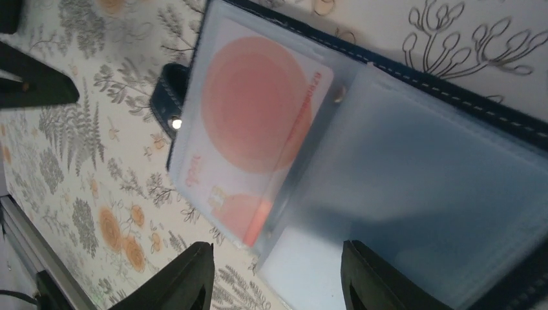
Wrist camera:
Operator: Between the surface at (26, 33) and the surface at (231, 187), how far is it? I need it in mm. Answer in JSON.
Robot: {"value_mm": 316}
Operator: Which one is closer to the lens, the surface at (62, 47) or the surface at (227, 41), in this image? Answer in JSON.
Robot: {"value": "surface at (227, 41)"}
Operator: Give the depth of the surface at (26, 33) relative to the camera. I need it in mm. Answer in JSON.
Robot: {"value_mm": 283}
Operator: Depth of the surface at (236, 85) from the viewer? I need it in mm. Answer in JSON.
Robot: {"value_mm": 114}
